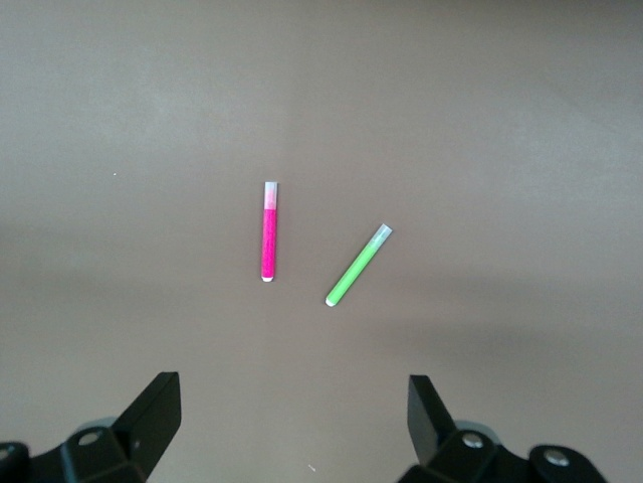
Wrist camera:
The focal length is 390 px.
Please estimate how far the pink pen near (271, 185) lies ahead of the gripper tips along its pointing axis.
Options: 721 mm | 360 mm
360 mm
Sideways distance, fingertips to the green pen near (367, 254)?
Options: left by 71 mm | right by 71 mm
right by 71 mm
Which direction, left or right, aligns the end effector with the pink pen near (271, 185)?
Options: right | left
left
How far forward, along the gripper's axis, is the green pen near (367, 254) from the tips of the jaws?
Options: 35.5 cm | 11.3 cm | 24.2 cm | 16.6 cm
35.5 cm
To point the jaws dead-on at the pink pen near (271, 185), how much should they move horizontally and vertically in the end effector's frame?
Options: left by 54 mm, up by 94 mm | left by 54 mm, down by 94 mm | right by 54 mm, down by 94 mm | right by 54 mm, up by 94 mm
left by 54 mm, up by 94 mm
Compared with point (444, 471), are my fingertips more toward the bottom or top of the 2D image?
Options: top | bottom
top
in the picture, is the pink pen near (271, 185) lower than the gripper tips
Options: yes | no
no
